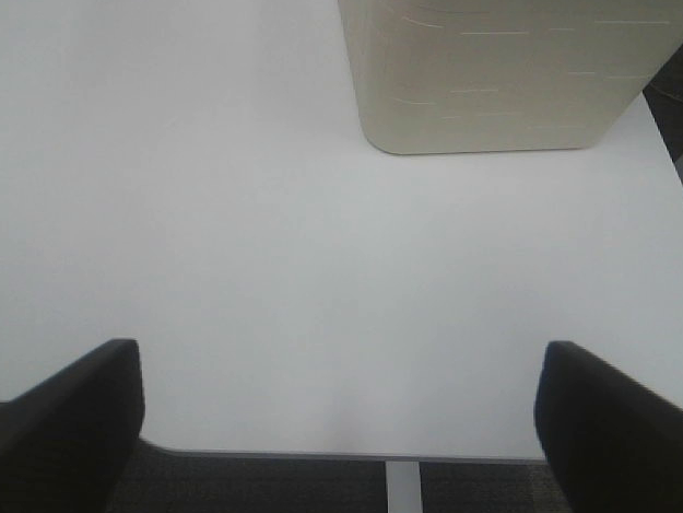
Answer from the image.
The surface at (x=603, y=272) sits 0.41 m from the camera.
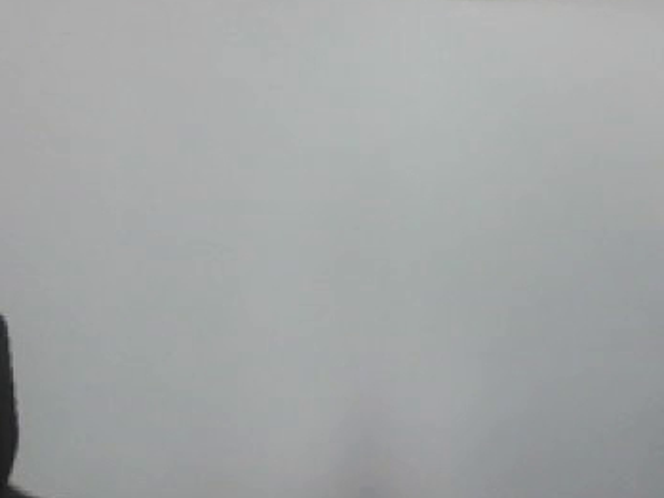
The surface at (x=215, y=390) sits 0.35 m from the camera.
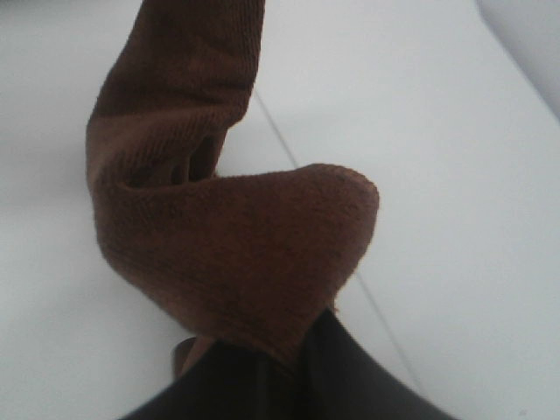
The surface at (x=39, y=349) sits 0.24 m from the camera.
